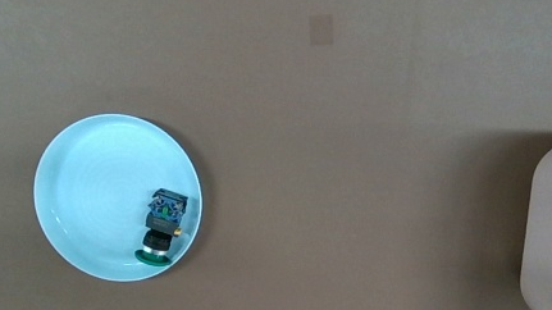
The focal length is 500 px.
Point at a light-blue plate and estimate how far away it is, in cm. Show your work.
Pixel: (101, 169)
Edges: (56, 136), (179, 258)
Apparent size = √((179 − 56)² + (258 − 136)²) = 173 px
Physical size ≈ 18.5 cm
Depth = focal length × physical size ÷ apparent size = 500 × 18.5 ÷ 173 = 53.5 cm
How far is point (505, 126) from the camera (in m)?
0.52
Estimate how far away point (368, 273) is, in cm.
55.6
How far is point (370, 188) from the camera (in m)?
0.54
